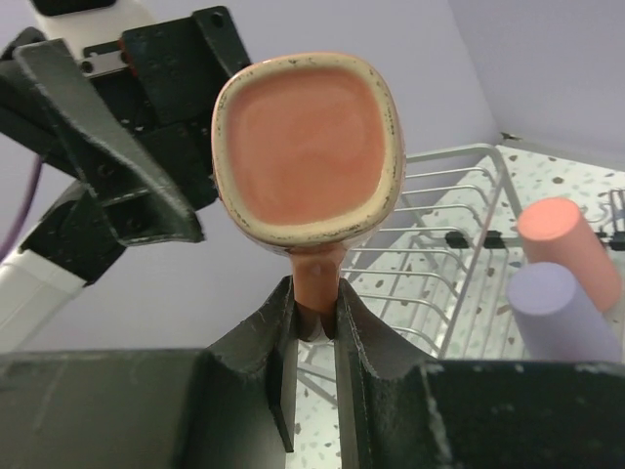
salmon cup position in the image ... (x=308, y=147)
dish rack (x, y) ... (x=449, y=153)
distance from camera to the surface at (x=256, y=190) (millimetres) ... 82
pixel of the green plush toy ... can't see any green plush toy
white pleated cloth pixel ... no white pleated cloth visible
